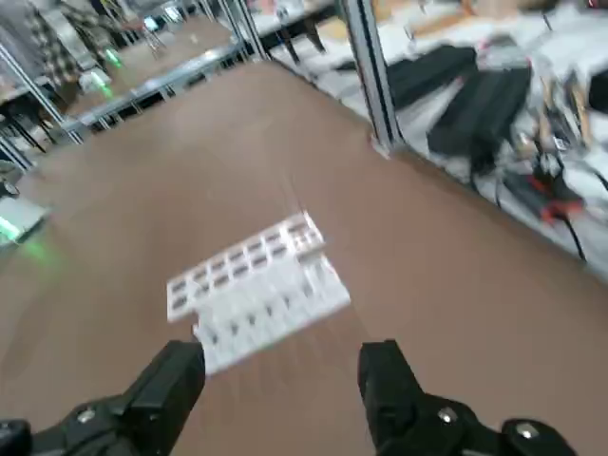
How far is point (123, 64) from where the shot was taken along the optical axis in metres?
3.238

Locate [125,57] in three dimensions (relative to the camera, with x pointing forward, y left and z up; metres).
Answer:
(3.511, 1.745, 1.683)

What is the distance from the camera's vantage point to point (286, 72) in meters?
1.371

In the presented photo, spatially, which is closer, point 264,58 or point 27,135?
point 264,58

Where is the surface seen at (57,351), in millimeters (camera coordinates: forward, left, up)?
(641, 439, -212)

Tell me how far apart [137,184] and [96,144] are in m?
0.691

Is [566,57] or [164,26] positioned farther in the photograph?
[164,26]

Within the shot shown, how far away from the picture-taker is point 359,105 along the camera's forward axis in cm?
95.2

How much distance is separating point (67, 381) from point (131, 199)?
555mm

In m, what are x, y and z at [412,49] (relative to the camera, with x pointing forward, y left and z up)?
(1.123, -0.326, 0.561)

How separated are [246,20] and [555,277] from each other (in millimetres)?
1710

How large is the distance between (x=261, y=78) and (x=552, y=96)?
1.048m

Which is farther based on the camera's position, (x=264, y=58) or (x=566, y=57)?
(x=264, y=58)

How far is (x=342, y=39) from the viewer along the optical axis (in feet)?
4.772

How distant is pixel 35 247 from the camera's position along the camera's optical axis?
100.4cm

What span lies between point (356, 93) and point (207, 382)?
83.2 cm

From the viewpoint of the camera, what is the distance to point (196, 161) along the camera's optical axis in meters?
1.047

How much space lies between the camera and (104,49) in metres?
3.419

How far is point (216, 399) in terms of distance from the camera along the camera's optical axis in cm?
46.2

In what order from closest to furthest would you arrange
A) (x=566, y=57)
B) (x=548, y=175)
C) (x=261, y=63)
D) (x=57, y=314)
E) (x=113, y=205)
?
(x=548, y=175), (x=57, y=314), (x=566, y=57), (x=113, y=205), (x=261, y=63)

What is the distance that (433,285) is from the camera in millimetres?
477

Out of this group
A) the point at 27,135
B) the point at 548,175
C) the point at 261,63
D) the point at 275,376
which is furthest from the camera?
the point at 27,135

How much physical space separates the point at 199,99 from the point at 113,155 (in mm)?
414
